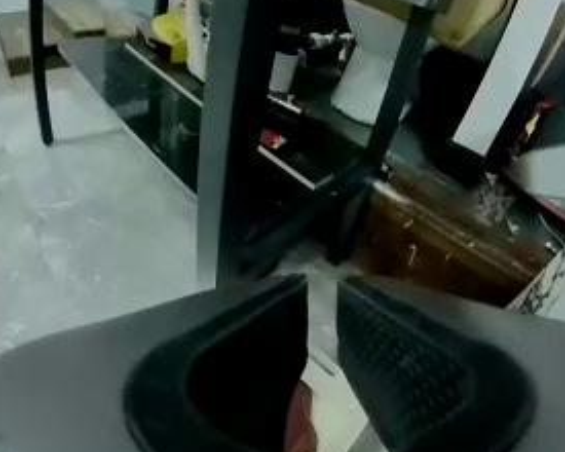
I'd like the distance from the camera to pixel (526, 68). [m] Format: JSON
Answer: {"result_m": 0.530}
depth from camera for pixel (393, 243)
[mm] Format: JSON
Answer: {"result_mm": 799}
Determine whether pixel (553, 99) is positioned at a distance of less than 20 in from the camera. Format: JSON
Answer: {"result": false}
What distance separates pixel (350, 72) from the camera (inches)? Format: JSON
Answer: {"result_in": 35.0}
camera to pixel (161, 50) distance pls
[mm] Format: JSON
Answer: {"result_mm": 811}
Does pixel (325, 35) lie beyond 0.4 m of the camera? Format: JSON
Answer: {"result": true}
